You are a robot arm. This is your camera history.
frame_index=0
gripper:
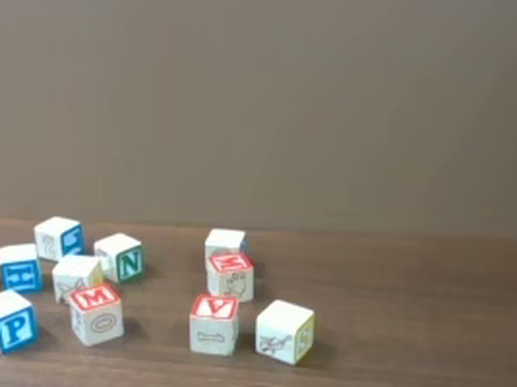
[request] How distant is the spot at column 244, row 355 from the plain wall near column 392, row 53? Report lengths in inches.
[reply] about 11.7 inches
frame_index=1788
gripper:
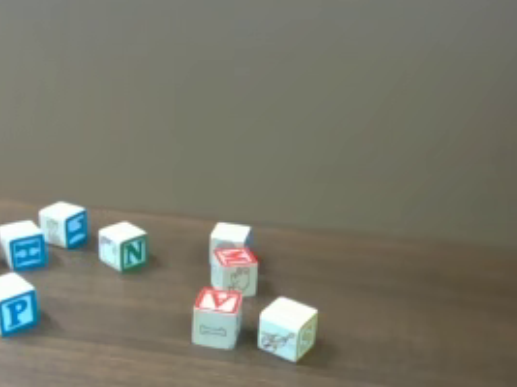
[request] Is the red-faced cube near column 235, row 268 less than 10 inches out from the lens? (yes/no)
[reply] no
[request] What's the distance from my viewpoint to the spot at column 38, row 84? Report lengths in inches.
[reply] about 23.7 inches
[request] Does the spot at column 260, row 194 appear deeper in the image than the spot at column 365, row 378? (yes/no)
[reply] yes
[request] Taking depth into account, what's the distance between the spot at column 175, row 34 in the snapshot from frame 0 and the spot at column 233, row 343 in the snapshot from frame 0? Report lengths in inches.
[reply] about 11.4 inches
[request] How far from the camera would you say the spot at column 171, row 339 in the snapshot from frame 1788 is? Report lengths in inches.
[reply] about 17.2 inches
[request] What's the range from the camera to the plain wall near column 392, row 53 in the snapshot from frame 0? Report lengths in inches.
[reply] about 22.3 inches
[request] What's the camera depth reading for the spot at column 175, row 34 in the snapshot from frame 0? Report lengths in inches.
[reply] about 22.5 inches
